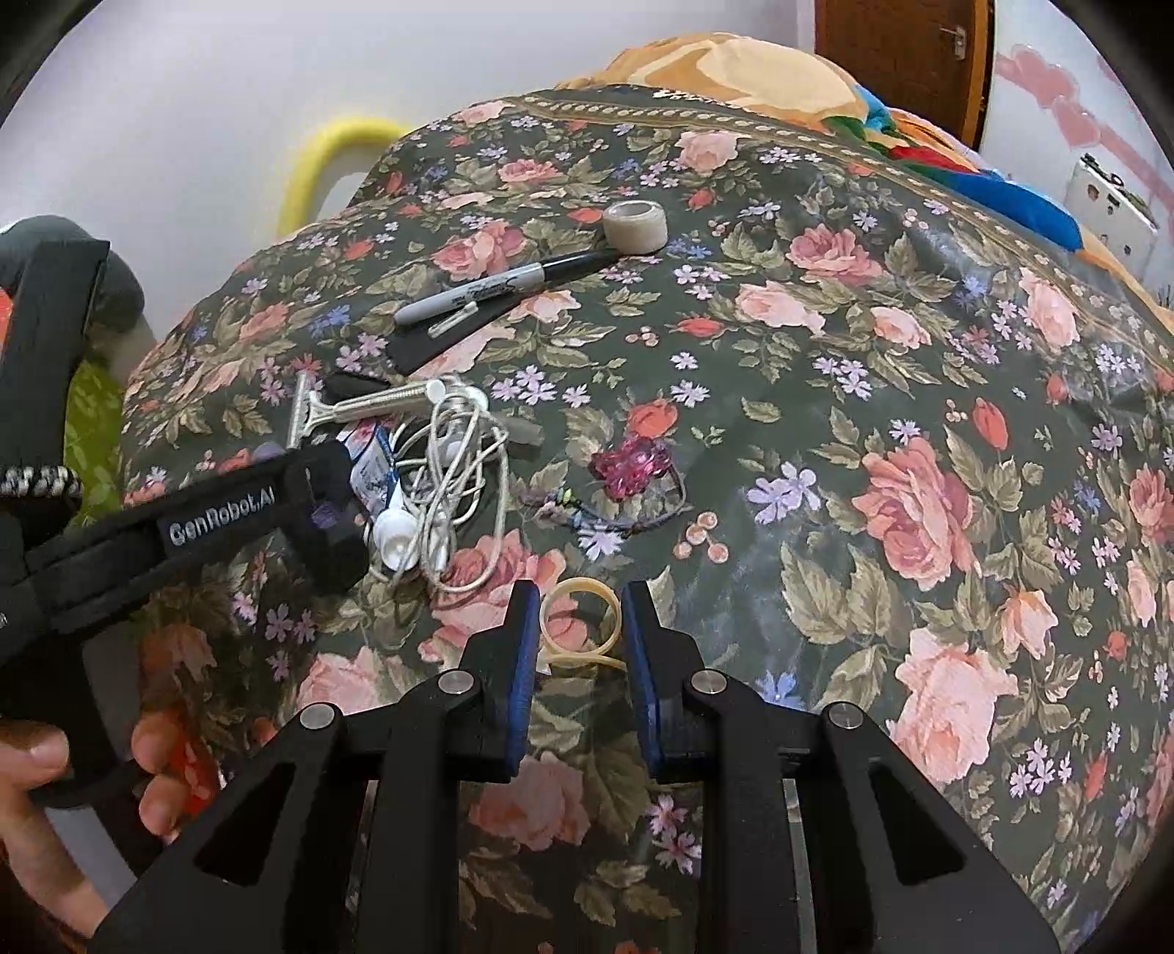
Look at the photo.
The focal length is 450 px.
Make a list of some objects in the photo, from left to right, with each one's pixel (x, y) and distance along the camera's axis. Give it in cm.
- white razor: [310, 412], 20.0 cm
- white cable: [440, 465], 16.5 cm
- gray marker pen: [530, 279], 22.8 cm
- purple beaded hair tie: [626, 471], 16.5 cm
- white tape roll: [635, 227], 22.8 cm

